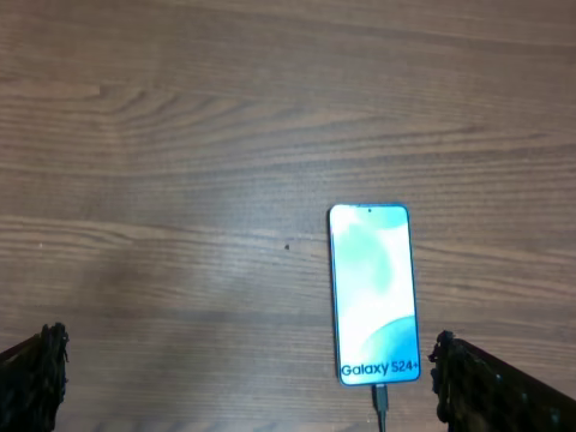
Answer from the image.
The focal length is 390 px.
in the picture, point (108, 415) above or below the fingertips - Below.
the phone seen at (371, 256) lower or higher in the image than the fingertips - Higher.
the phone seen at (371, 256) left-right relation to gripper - Right.
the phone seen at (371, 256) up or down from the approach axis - Down.
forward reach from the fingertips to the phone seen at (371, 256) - 0.228 meters.
